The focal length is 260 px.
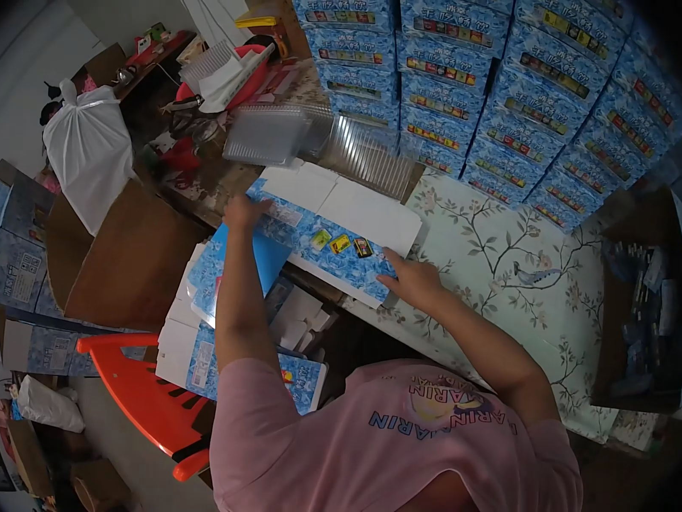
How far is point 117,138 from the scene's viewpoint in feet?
1.321

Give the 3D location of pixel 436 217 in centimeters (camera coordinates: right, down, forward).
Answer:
(21.2, -8.5, 55.4)

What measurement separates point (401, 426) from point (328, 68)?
56.7cm

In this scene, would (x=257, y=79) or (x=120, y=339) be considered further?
(x=257, y=79)

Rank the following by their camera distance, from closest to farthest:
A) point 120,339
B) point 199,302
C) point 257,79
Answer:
1. point 199,302
2. point 120,339
3. point 257,79

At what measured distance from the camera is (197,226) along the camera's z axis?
703 mm

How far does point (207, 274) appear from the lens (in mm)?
523

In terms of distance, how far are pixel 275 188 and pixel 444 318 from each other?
44.1 cm

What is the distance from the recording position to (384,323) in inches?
19.25

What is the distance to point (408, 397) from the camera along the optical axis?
10.61 inches

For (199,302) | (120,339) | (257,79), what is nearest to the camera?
(199,302)

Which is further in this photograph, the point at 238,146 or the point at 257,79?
the point at 257,79

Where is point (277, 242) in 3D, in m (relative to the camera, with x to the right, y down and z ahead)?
(-0.128, -0.028, 0.523)

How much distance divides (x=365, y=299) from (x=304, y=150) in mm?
391

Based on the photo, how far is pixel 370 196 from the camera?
1.866 ft

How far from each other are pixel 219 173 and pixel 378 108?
46.1 cm

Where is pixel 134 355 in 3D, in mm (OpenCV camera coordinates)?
(-1151, 553, 1057)

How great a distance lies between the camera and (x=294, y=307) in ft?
2.111

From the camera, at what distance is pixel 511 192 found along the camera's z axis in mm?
486

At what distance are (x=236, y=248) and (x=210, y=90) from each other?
54.6 centimetres

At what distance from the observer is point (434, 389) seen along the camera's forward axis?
28.6 centimetres

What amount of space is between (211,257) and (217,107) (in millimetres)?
419

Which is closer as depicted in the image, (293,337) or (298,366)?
(298,366)
